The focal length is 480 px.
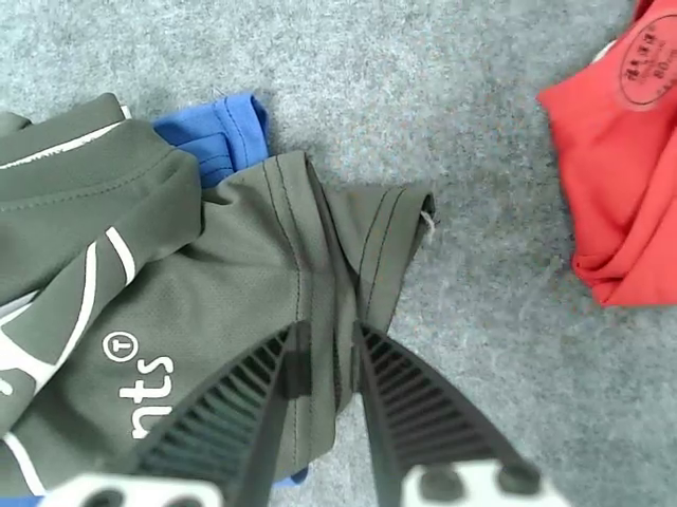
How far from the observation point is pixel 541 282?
0.691 ft

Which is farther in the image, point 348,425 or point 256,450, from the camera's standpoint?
point 348,425

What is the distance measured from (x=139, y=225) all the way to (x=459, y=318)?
13.9cm

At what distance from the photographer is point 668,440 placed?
201 millimetres

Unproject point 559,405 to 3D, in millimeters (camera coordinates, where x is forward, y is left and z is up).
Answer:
(207, -96, -65)

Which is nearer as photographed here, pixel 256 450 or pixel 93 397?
pixel 256 450

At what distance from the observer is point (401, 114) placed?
22.2 centimetres

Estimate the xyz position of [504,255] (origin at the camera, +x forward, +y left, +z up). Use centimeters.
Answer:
(21.3, -7.5, 0.0)

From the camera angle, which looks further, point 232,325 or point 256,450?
point 232,325

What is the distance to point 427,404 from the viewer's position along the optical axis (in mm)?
95

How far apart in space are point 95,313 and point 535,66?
20.6 cm

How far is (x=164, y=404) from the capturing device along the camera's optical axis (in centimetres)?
17.3

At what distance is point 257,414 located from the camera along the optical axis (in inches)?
3.67

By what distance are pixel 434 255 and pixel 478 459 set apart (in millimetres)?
143

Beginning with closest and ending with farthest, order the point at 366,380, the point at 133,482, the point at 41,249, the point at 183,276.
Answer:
the point at 133,482 < the point at 366,380 < the point at 41,249 < the point at 183,276

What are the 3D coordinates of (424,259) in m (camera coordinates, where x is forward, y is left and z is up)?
(0.218, -0.040, -0.002)

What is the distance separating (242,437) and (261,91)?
0.185m

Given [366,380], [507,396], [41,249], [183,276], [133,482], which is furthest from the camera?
[507,396]

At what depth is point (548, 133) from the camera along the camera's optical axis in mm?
213

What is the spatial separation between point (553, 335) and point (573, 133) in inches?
3.38

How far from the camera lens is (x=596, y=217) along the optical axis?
0.190 m

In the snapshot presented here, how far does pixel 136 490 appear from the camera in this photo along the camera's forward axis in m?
0.073

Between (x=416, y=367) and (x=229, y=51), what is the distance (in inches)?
7.59
